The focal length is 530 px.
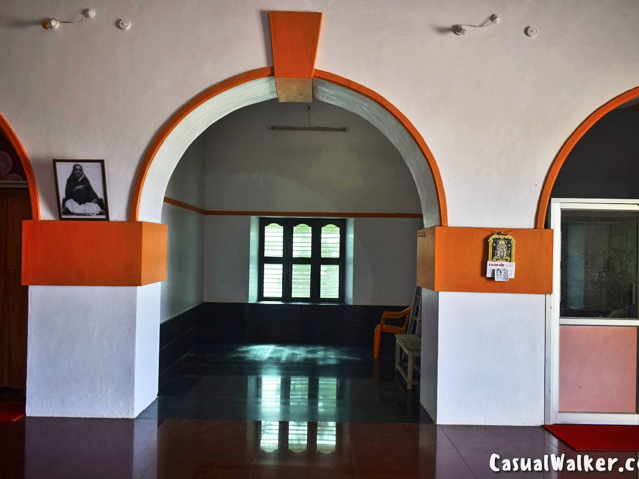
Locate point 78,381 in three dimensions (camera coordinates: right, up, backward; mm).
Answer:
(-2070, -1220, -4543)

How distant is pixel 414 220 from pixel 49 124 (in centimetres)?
576

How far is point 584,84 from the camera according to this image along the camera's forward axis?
463 cm

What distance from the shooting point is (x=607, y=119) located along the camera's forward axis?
609 centimetres

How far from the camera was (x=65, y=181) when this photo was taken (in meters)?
4.52

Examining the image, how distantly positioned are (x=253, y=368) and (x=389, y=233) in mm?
3363

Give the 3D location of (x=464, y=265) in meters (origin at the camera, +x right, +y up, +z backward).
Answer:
(1.25, -0.22, -4.62)

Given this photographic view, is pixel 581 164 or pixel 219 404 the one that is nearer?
pixel 219 404

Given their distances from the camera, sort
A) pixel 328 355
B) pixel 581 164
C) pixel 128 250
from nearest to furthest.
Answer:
pixel 128 250 < pixel 581 164 < pixel 328 355

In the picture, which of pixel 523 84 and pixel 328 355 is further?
pixel 328 355

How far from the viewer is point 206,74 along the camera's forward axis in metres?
4.58

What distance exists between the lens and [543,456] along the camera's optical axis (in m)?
3.97

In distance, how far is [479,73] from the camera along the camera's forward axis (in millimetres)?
4620

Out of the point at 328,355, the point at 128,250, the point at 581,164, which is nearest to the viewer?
the point at 128,250

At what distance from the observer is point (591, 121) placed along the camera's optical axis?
4637 millimetres

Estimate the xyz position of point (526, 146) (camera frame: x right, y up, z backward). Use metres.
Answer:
(1.79, 0.81, -4.64)

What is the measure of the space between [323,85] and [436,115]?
102 centimetres

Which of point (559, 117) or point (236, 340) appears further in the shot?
point (236, 340)

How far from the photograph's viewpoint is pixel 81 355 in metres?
4.56

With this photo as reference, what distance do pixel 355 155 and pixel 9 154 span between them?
16.9ft

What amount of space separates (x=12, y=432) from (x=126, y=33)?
340 cm

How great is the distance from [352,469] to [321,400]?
64.7 inches

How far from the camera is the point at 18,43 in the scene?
4.53m
